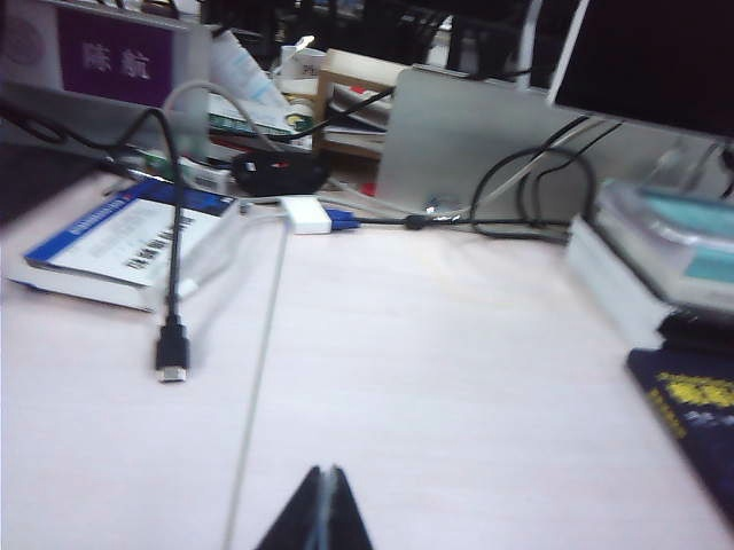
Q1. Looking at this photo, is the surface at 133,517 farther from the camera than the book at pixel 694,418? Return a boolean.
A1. False

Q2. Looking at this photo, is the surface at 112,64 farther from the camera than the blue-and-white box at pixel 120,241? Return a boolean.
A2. True

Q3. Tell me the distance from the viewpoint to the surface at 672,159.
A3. 57.5 cm

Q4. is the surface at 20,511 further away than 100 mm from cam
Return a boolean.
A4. True

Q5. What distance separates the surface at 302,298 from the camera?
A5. 43.7 cm

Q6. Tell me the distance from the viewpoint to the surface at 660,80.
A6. 42.7 cm

